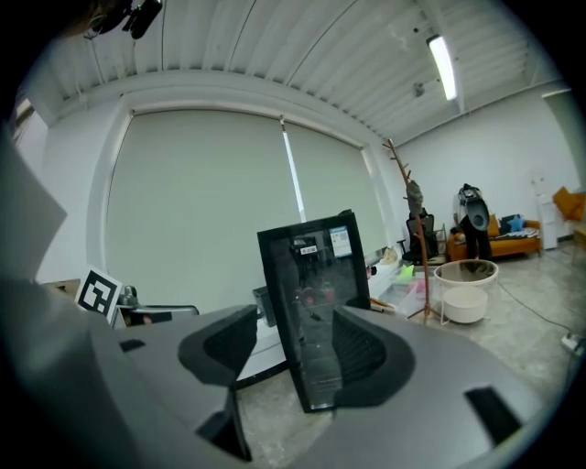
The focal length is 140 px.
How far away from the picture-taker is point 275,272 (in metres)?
0.506

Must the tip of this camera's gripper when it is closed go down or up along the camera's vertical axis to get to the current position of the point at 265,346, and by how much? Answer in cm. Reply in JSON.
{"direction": "down", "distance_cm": 74.5}

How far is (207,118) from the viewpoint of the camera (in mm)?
1016

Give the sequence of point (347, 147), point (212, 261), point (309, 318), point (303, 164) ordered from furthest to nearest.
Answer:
point (347, 147) → point (303, 164) → point (212, 261) → point (309, 318)

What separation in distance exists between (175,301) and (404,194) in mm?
4090

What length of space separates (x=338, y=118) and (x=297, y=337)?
269.1 centimetres

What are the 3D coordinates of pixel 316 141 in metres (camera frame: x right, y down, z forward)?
(0.308, -1.328, 1.708)

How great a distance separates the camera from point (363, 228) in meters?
1.945

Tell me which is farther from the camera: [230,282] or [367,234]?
[367,234]

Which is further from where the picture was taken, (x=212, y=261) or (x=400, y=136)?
(x=400, y=136)

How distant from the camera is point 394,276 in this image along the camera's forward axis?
1737mm

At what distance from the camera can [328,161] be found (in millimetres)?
1752

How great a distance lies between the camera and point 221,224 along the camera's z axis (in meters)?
1.029

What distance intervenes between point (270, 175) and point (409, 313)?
6.626 ft

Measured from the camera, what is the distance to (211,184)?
1.017 m

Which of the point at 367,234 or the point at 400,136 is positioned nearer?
the point at 367,234

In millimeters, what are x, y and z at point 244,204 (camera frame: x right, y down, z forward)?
(-435, -271, 1139)

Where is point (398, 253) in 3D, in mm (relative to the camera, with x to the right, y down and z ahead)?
(1788, 295, 2035)

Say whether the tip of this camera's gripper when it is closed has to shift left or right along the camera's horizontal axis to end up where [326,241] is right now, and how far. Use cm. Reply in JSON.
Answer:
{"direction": "right", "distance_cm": 12.5}

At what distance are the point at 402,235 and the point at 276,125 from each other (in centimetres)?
274.5

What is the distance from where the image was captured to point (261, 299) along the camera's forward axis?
954 millimetres

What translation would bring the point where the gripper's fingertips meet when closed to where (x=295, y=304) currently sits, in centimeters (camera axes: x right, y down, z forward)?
(1.0, 21.1, 39.4)

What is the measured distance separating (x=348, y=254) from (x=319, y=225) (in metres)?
0.153

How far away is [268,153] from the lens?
4.318ft

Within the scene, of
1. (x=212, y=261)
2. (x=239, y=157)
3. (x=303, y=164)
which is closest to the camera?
(x=212, y=261)

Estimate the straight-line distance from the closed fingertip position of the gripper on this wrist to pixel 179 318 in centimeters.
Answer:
24.9

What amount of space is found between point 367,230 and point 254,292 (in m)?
1.813
